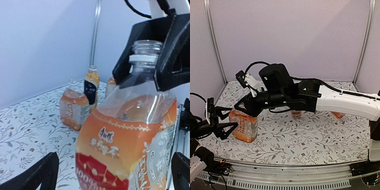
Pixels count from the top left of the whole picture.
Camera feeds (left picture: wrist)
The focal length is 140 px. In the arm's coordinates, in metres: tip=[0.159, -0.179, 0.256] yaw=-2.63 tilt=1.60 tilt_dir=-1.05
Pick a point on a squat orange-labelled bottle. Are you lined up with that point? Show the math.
Squat orange-labelled bottle: pixel (73, 106)
Where the gripper would land if lowered straight down: (114, 161)
Offset right in the image ≈ -0.114 m
Offset up in the image ≈ 0.309 m
Image right, in the arm's axes = (cos(yaw), sin(yaw)) = (cos(-2.63), sin(-2.63)) = (-0.872, -0.490)
Image up, in the arm's axes = (-sin(yaw), cos(yaw)) = (0.490, -0.872)
Move = offset right × image right + offset up × image up = -0.114 × (-0.872, -0.490) + 0.309 × (0.490, -0.872) = (0.251, -0.214) m
Target = tip + move = (0.159, -0.179) + (0.251, -0.214) = (0.410, -0.393) m
Length of the move = √(0.251² + (-0.214)²) = 0.330 m
Lined up (within 0.02 m)? 0.330 ≥ 0.02, so no
